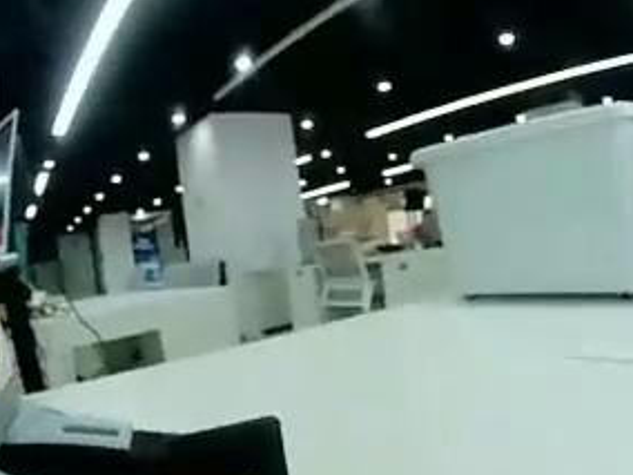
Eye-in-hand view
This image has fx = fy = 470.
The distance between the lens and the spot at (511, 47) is 4.5 m.
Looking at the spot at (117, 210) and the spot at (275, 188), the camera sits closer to the spot at (275, 188).
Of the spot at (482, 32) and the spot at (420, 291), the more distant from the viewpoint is the spot at (482, 32).
